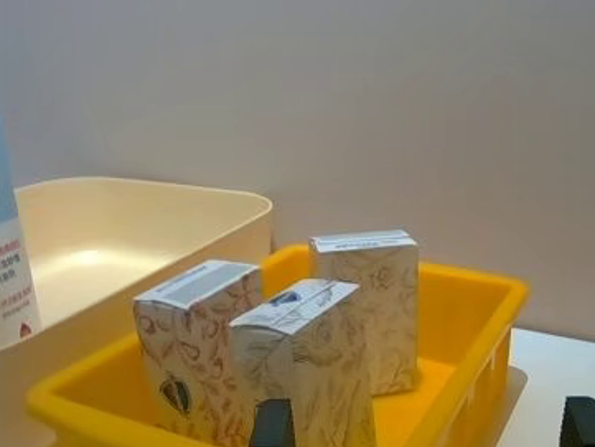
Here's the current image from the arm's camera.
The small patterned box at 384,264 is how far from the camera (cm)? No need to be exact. ~39 cm
